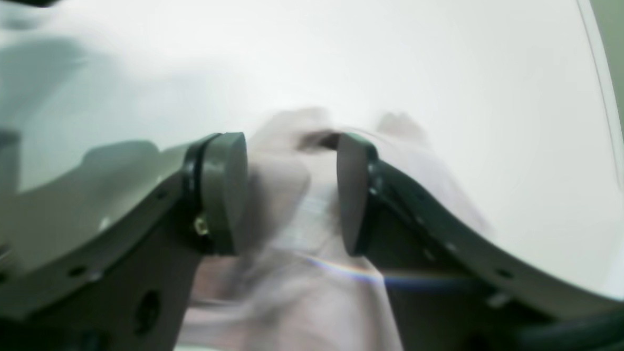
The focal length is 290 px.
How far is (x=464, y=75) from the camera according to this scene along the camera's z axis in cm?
27.9

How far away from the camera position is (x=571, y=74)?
319 millimetres

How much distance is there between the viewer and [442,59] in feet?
0.89

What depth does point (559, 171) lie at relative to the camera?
0.31 metres
